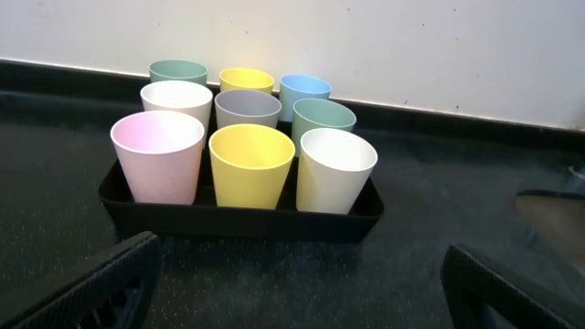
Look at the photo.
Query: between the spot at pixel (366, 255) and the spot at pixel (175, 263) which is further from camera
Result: the spot at pixel (366, 255)
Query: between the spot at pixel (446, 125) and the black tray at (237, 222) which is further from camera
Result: the spot at pixel (446, 125)
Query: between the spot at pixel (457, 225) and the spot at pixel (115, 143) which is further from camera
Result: the spot at pixel (457, 225)
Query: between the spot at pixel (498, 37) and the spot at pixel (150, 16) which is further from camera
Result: the spot at pixel (498, 37)
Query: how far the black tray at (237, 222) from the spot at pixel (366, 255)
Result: about 0.129 metres
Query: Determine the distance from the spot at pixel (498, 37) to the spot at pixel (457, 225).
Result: about 0.325 metres
